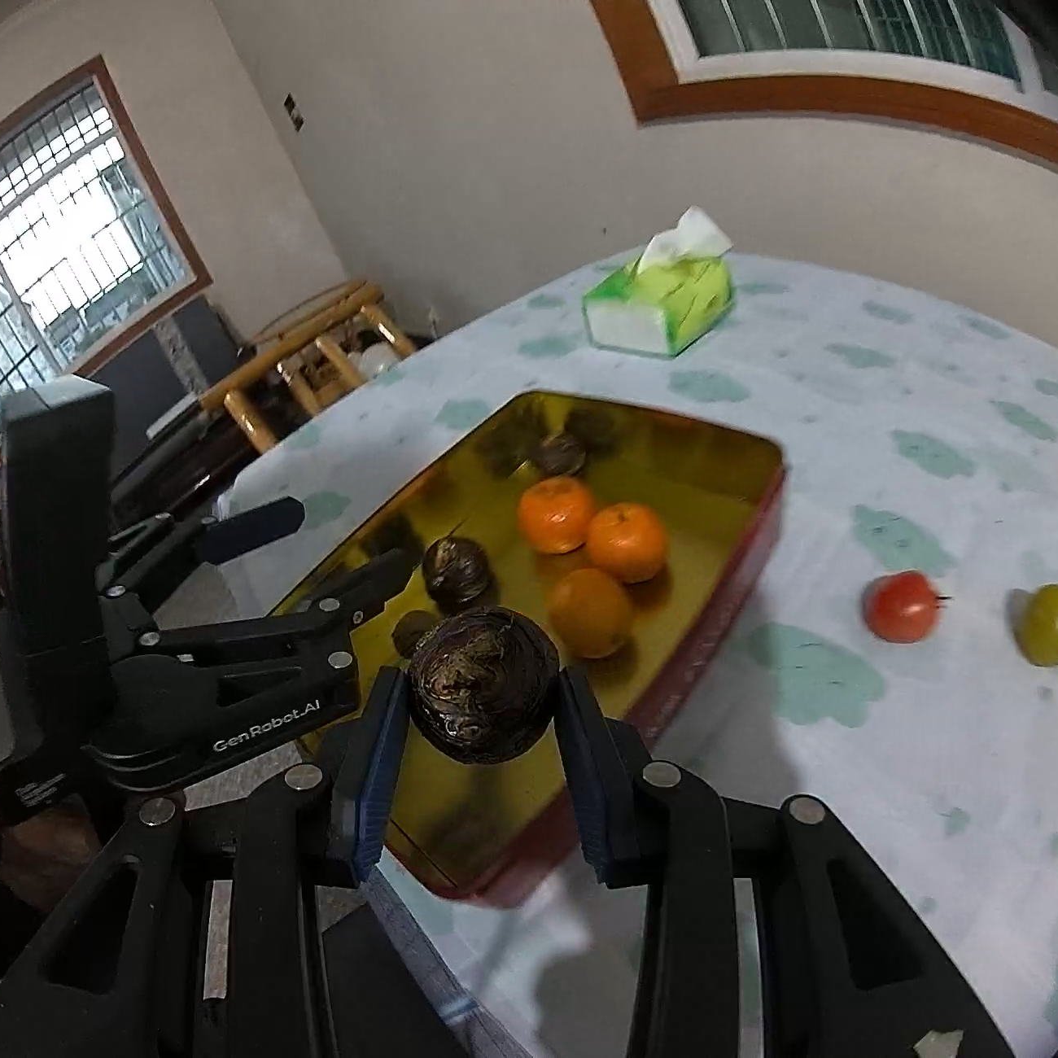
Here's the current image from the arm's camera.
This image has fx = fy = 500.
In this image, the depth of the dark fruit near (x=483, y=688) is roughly 106 mm.
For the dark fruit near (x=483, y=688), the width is 34 mm.
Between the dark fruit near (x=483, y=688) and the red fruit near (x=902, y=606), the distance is 178 mm.
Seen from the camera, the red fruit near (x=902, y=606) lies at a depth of 151 mm.
